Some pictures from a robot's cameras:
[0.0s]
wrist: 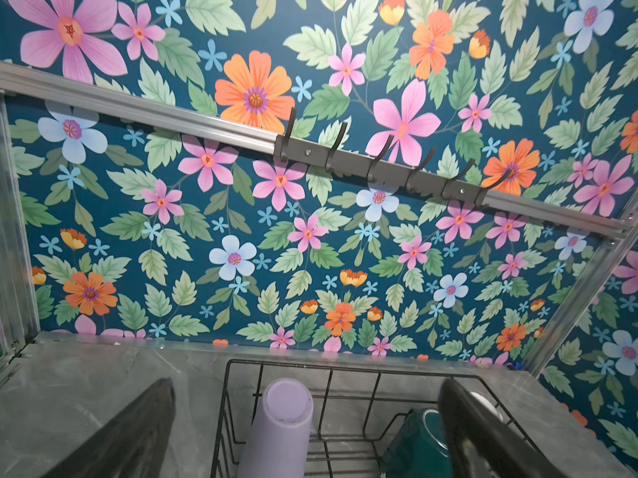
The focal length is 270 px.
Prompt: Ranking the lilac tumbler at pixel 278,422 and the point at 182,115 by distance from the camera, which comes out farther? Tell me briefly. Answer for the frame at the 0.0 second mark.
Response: That's the point at 182,115.

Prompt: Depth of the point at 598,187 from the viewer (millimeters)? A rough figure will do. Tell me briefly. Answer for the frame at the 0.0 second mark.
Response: Approximately 599 mm.

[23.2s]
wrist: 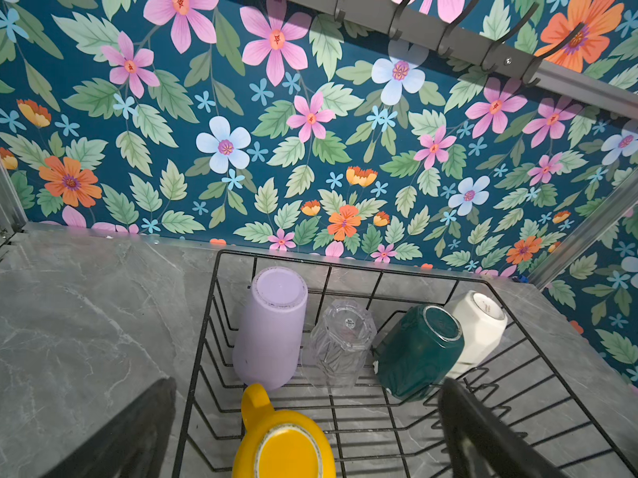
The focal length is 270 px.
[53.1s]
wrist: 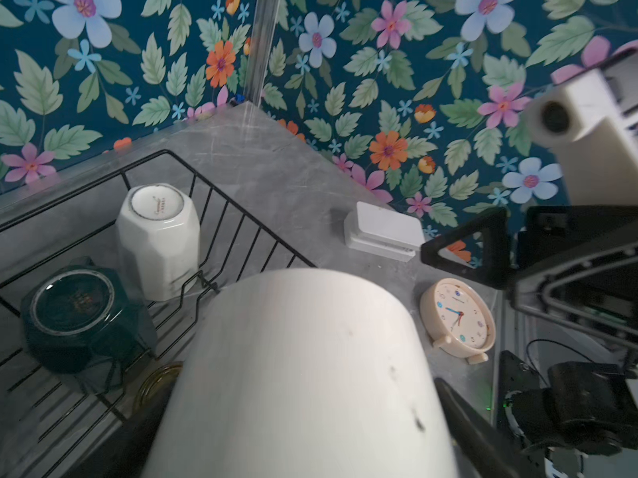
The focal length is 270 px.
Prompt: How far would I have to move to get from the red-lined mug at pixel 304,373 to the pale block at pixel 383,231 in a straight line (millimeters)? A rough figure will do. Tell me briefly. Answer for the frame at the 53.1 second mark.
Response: The distance is about 440 mm.

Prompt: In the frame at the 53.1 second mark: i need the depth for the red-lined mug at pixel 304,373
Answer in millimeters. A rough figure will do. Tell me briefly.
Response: Maybe 58 mm.

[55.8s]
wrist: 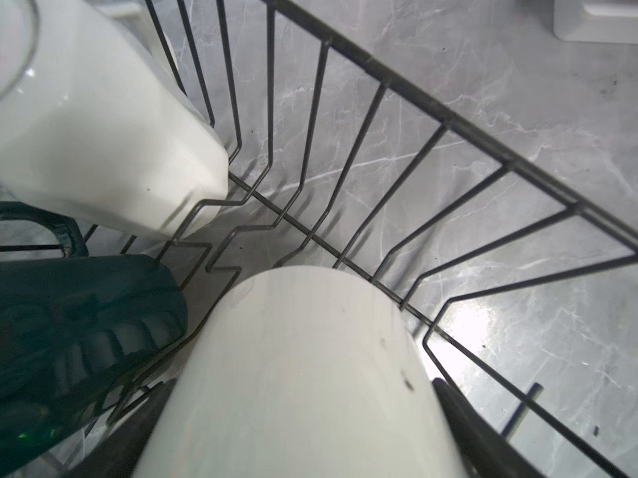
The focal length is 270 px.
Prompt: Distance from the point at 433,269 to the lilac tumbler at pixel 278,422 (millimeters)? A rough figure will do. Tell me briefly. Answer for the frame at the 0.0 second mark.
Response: Best guess: 461 mm.

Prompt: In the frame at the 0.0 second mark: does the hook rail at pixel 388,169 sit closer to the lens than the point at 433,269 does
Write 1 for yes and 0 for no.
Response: 1

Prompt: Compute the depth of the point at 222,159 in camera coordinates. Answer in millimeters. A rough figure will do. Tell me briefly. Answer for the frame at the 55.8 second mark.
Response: Its depth is about 166 mm.

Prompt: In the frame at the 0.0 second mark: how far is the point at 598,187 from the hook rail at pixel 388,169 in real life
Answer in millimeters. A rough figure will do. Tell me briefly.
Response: My estimate is 500 mm.

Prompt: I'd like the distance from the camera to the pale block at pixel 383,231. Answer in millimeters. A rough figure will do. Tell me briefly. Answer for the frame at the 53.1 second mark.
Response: Roughly 482 mm from the viewpoint.

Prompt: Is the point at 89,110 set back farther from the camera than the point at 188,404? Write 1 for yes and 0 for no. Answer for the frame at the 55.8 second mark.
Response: 1

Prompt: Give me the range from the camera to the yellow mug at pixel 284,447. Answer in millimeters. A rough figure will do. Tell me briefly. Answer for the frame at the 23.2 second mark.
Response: Approximately 204 mm.

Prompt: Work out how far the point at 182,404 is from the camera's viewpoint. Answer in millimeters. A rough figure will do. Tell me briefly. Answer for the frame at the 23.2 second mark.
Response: The depth is 309 mm.

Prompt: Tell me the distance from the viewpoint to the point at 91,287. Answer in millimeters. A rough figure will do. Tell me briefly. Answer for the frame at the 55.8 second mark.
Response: Estimated at 118 mm.

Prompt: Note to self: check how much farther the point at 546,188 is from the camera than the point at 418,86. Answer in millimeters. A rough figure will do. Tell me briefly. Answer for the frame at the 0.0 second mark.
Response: Something like 126 mm.

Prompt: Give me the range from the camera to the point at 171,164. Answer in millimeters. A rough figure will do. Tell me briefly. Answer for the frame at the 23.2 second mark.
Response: Its depth is about 444 mm.

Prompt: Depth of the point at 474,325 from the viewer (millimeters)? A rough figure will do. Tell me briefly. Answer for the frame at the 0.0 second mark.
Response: It's about 699 mm away.

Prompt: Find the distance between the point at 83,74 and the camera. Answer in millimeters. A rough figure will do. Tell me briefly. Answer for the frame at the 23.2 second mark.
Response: 355 mm.

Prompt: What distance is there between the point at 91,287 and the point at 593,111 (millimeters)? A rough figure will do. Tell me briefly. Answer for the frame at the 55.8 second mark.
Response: Somewhere around 342 mm.

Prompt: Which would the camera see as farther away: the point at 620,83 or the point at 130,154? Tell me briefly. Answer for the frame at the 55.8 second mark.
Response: The point at 620,83, by depth.

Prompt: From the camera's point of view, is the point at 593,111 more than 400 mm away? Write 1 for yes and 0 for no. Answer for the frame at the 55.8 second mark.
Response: 0

